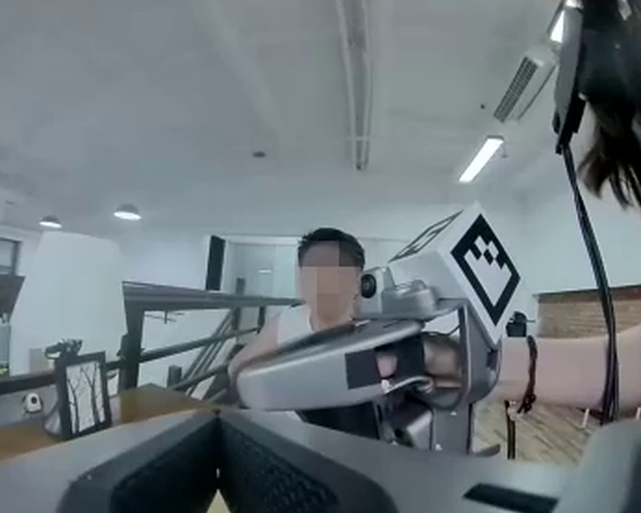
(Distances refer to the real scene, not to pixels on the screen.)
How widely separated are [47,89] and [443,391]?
14.259ft

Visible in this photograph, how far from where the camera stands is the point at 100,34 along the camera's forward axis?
1.779 meters

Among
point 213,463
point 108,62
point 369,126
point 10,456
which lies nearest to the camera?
point 213,463

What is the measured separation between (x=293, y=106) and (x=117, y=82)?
7.258ft

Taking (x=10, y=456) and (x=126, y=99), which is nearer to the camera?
(x=10, y=456)

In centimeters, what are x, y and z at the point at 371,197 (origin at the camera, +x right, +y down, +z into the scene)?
(88.5, -100.2, 497.6)

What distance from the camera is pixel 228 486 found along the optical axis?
0.277 feet

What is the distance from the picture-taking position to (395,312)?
0.183 meters

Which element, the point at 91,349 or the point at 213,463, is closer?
the point at 213,463

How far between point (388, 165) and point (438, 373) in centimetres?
501.0

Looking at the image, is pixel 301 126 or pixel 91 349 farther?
pixel 301 126

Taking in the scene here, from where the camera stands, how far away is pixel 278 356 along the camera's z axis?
0.146 m

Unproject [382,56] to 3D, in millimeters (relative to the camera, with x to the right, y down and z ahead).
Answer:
(731, -1952, 2612)

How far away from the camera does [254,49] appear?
2517 mm

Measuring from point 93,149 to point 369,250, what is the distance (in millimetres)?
5045

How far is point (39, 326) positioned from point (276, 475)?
43.3cm

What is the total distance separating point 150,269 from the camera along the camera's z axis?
17.615 feet

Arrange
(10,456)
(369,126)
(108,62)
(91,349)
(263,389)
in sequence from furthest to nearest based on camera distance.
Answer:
1. (369,126)
2. (108,62)
3. (91,349)
4. (10,456)
5. (263,389)

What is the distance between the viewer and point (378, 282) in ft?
0.668

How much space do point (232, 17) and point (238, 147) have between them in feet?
7.251

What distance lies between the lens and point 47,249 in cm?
30.1

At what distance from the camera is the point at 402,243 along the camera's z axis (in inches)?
195.11

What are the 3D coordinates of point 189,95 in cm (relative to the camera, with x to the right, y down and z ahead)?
(-146.8, -205.6, 295.7)
